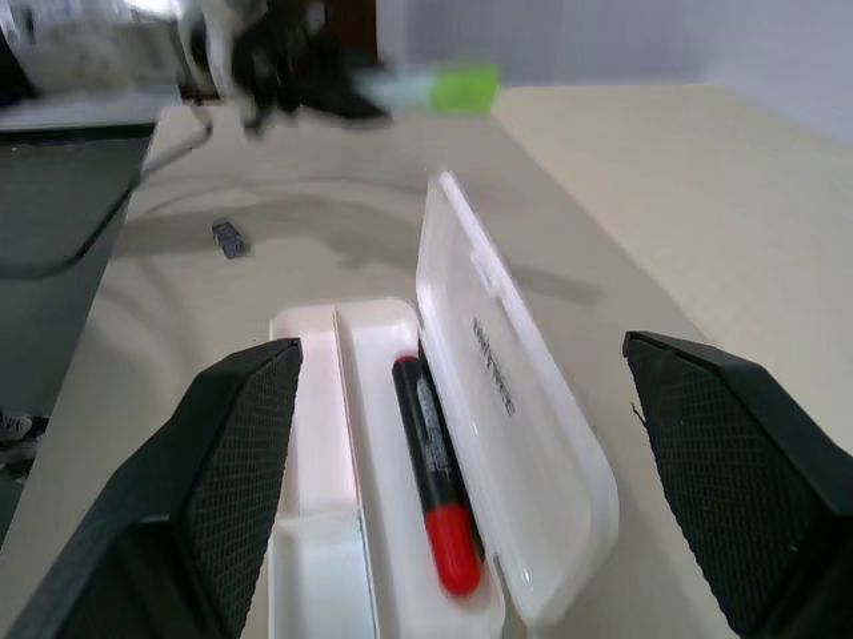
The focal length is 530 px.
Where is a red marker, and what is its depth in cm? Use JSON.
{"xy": [440, 485], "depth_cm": 22.5}
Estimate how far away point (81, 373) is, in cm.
28.4
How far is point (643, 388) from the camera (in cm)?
9.7
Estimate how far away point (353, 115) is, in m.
0.30
